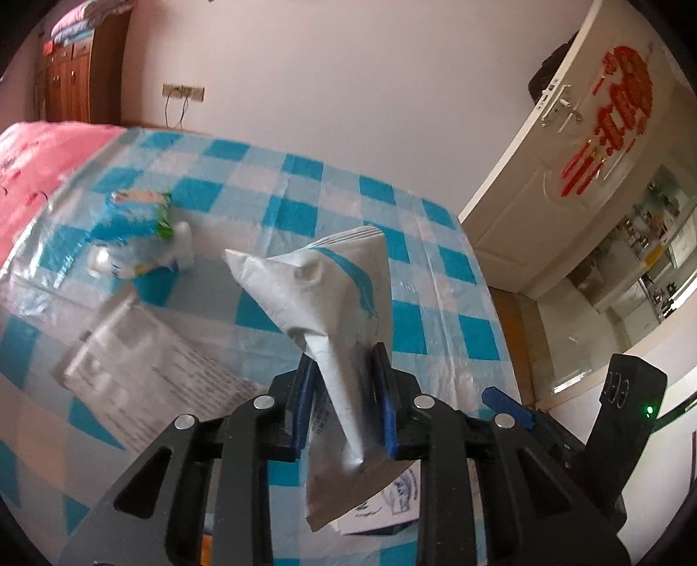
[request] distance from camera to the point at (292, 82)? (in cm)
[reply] 103.0 cm
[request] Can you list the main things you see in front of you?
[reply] Crumpled packets, checkered tablecloth, door, wooden cabinet, wall sockets, pink fabric
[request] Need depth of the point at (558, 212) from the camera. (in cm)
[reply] 93.5 cm
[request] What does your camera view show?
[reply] A black two-fingered gripper holds a crumpled white packet above a table with a blue and white checkered cloth and other packets, with an open white door bearing a red decoration in the background.
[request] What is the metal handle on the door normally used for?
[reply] Opening and closing the door
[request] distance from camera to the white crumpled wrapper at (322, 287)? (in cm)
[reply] 9.1 cm
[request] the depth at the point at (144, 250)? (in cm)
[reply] 15.2 cm
